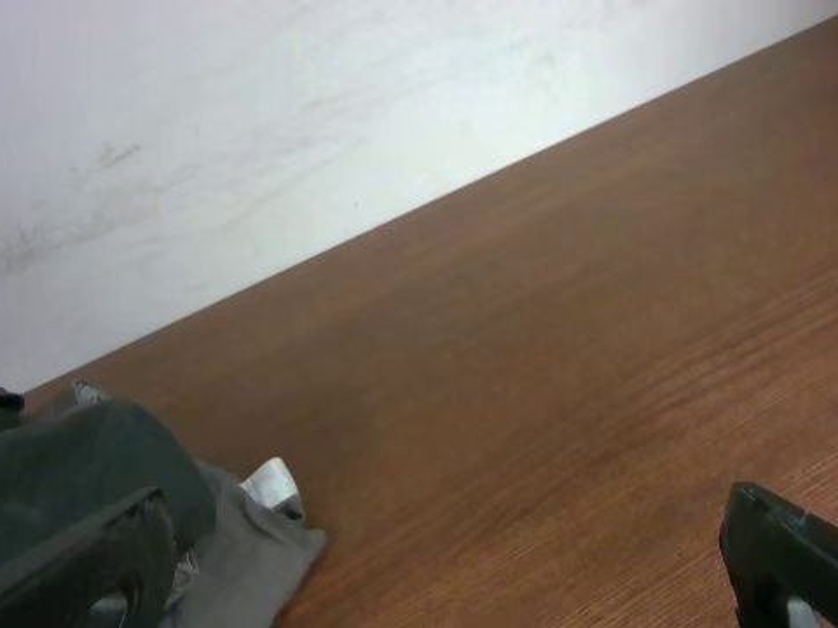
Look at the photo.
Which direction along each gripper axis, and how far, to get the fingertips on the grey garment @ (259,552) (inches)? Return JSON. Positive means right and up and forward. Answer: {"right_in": -3.8, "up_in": -6.2, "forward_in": 5.1}
